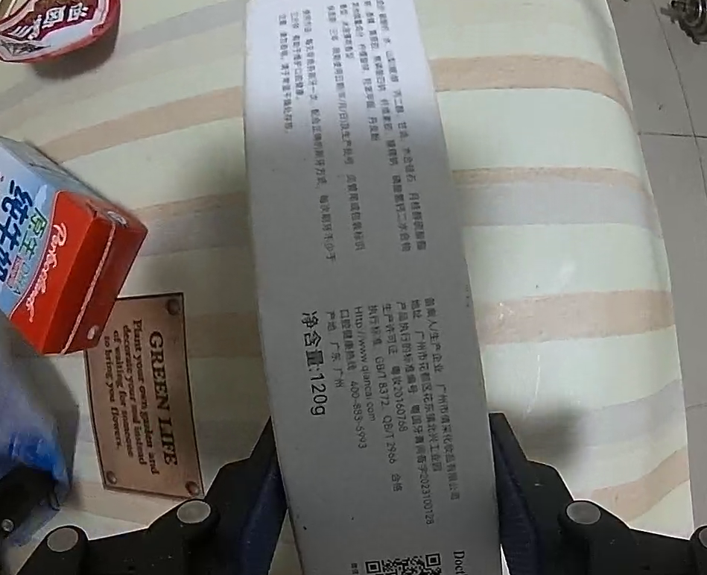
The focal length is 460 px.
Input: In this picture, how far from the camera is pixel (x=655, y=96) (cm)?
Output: around 82.1 cm
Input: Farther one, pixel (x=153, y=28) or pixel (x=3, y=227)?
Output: pixel (x=153, y=28)
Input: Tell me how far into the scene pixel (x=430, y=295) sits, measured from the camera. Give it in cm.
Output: around 9.3 cm
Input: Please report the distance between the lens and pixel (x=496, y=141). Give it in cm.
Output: around 13.5 cm
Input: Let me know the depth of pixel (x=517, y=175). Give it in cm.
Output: around 13.3 cm
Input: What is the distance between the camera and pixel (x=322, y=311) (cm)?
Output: around 9.4 cm
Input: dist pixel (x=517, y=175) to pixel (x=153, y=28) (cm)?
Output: around 15.7 cm
